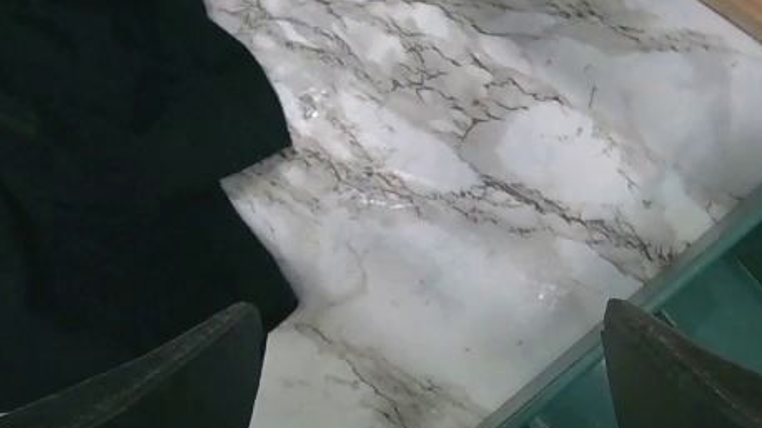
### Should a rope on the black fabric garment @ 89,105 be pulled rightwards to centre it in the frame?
Yes

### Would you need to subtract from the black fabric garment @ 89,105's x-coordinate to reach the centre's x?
No

